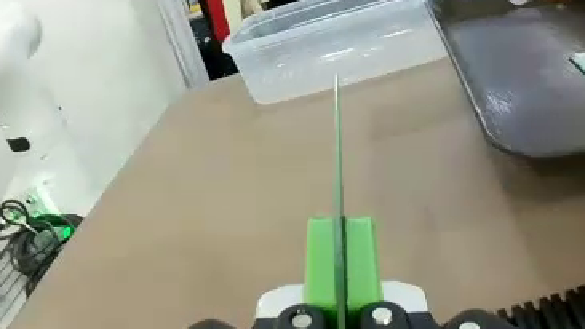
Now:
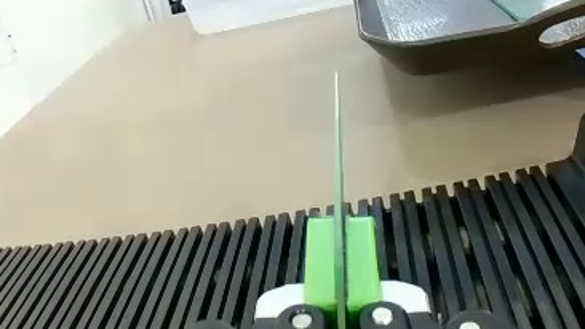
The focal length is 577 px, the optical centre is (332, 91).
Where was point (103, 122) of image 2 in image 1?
[188, 214]
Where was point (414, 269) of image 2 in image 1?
out of view
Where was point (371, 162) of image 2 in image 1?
[476, 261]
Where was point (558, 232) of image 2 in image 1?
out of view
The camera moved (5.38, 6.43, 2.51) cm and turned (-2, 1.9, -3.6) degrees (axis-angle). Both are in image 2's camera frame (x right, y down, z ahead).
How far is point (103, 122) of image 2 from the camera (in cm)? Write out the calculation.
In image 1: (188, 214)
Lens distortion: too large to triangulate
Depth ~ 53.4 cm
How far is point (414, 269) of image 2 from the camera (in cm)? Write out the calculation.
In image 1: out of view, so can't triangulate
Depth ~ 22.8 cm
